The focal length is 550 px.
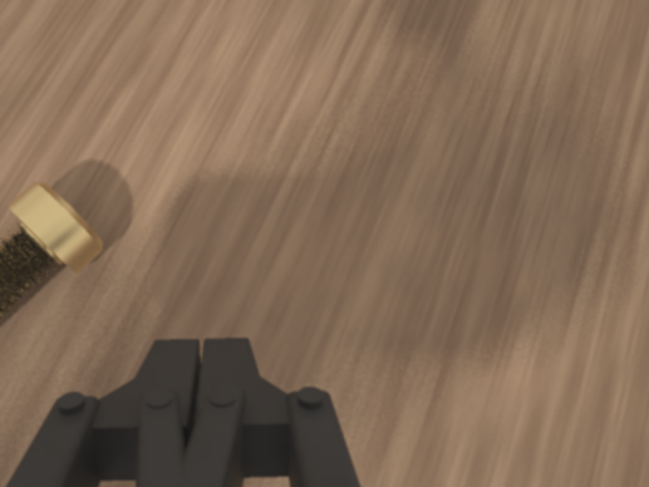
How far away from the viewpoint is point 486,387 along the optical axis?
0.199 m

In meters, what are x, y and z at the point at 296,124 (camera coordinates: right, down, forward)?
(-0.011, -0.046, 0.213)

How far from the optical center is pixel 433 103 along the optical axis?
8.97 inches

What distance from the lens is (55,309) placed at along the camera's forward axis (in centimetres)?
17.6

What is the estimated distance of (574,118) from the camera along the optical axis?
0.782ft

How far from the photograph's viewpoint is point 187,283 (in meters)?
0.188

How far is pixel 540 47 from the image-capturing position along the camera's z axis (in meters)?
0.246

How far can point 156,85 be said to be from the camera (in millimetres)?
206

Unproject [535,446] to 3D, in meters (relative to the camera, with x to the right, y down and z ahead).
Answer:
(0.069, 0.068, 0.197)

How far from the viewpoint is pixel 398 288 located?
20.3cm

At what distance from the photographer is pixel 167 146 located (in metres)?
0.200

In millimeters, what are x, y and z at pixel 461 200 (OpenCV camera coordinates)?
(51, -17, 218)
